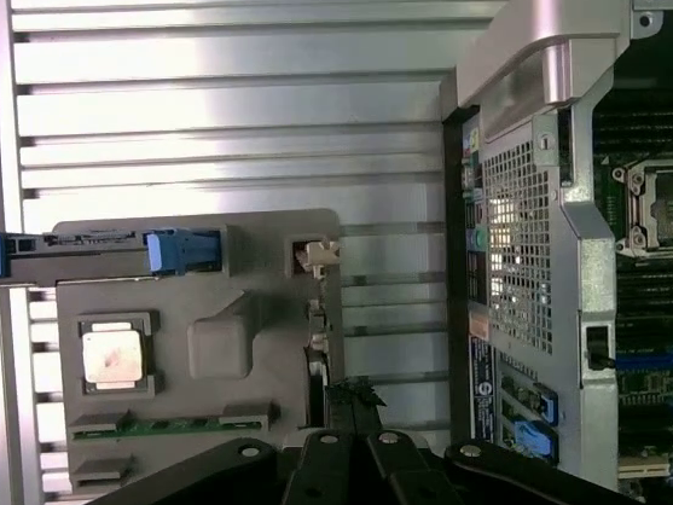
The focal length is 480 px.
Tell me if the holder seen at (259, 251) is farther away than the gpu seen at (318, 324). Yes
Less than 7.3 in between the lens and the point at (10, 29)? No
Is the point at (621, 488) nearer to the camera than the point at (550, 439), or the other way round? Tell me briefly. That would be the point at (550, 439).
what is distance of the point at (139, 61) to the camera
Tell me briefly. Depth: 14.4 in.
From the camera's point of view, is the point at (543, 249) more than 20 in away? No
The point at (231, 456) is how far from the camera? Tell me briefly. Approximately 3.8 in.
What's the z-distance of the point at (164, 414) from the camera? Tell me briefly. Estimated at 14.3 in.
